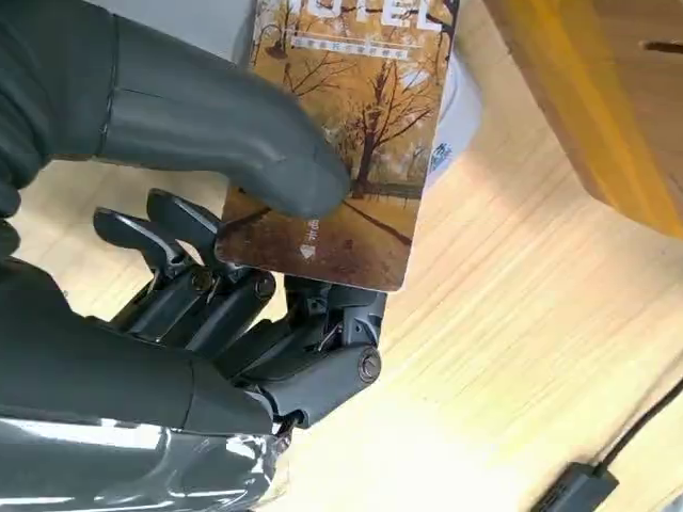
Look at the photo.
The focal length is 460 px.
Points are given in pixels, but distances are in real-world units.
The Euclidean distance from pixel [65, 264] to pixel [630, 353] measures 13.8 inches.
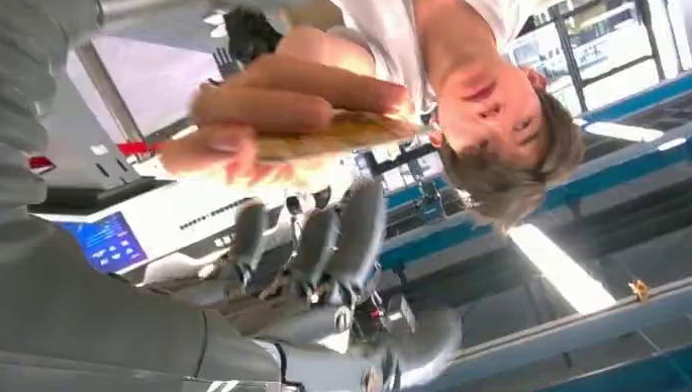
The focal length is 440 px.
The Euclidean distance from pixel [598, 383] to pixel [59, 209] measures 87.5 inches.
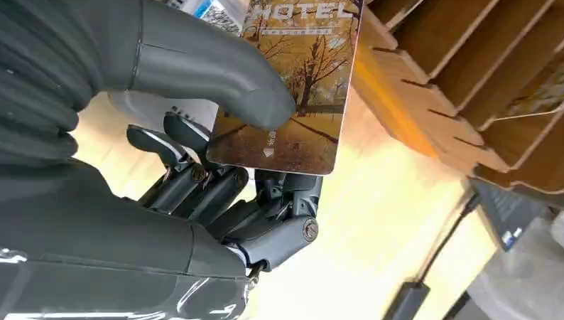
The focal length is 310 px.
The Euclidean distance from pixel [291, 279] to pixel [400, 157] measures 6.6 inches.
